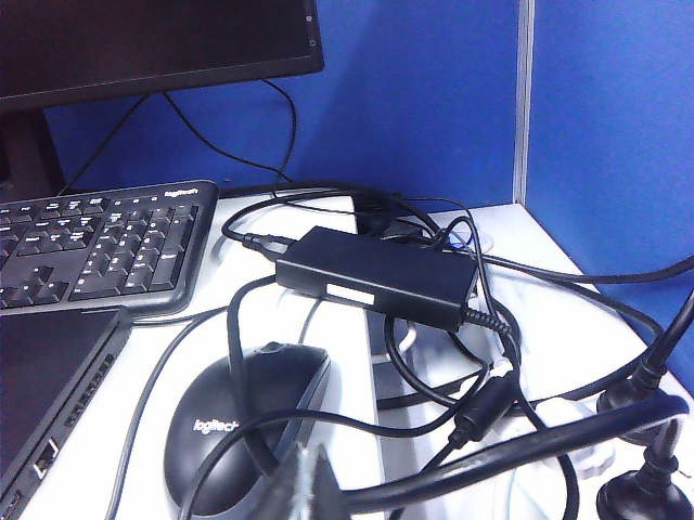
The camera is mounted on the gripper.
- lens-to-mouse at (204, 398) distance (metres): 0.218
- farther target (point (471, 289), point (258, 168)): point (258, 168)
- point (215, 103) depth estimate (metres): 0.547
- point (570, 301) camera range (metres): 0.411
- distance between the mouse at (204, 398) and point (508, 133) (metres): 0.485
- point (618, 43) → point (258, 168) length (metres): 0.379
- point (618, 43) z-depth (metres): 0.362
